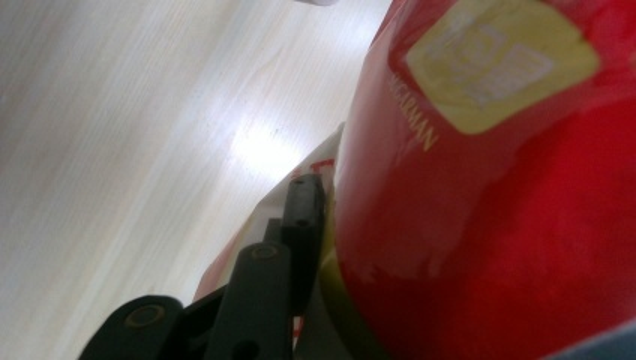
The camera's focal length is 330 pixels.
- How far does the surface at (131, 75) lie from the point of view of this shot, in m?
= 0.177
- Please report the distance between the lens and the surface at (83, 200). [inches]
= 7.2
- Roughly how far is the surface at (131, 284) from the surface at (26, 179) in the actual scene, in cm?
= 12.2
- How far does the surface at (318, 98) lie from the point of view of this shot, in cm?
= 40.4
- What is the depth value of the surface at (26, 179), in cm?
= 15.2
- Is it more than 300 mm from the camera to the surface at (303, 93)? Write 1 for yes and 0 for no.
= 1
